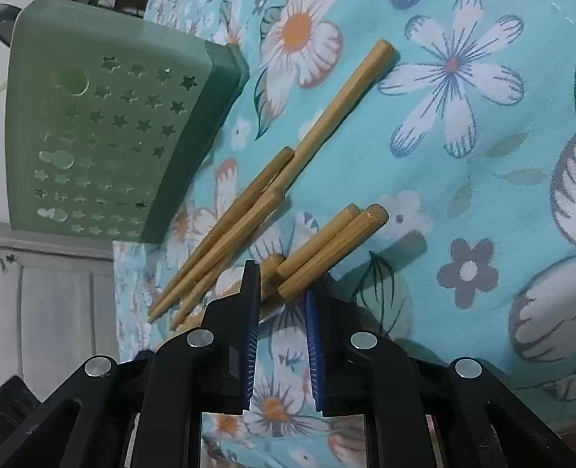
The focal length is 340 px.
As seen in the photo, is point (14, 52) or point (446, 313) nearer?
point (446, 313)

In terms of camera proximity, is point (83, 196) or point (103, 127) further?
point (83, 196)

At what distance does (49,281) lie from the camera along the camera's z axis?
54.68 inches

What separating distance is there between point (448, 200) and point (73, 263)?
6.014 ft

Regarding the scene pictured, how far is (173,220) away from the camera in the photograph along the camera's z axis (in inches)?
9.58

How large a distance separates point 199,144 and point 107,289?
1.67 meters

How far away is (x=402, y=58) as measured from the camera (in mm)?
91

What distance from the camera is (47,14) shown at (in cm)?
11.2

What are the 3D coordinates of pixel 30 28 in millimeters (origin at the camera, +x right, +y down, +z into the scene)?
(-129, -96, 107)

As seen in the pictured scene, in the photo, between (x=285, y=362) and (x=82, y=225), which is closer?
(x=285, y=362)

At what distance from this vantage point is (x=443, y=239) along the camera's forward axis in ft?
0.28

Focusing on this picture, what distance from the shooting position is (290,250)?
0.13 meters

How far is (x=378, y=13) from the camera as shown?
0.10m

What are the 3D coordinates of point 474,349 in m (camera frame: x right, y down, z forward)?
(0.050, 0.033, 0.079)

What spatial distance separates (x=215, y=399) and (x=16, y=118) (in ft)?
0.62

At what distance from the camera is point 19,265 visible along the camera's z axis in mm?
1301

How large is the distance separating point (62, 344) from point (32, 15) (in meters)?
1.69

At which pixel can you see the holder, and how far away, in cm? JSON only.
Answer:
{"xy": [101, 128], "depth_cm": 17.5}
